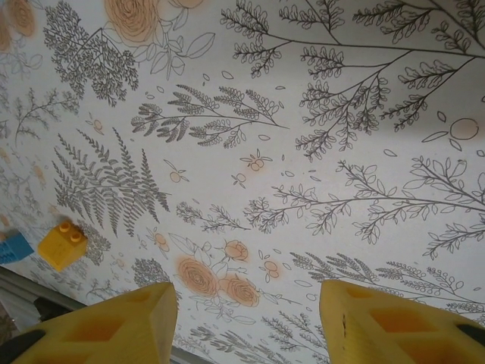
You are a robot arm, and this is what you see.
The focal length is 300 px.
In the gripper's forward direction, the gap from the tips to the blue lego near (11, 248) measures 9.4 inches.
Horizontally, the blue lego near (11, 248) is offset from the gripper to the left.
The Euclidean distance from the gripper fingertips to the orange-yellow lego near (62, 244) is 10.7 inches.
